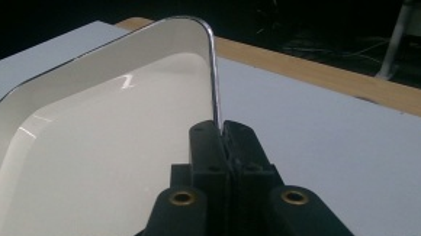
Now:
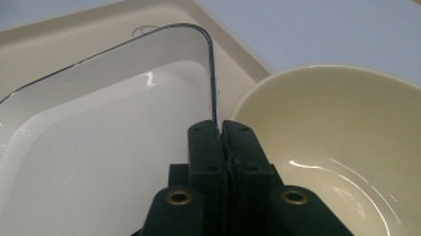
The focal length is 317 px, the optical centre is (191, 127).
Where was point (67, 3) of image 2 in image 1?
out of view
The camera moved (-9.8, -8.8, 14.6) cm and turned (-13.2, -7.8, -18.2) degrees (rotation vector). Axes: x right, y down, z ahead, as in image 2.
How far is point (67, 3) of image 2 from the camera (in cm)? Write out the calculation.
In image 1: out of view, so can't triangulate
Depth by eye: about 30.3 cm
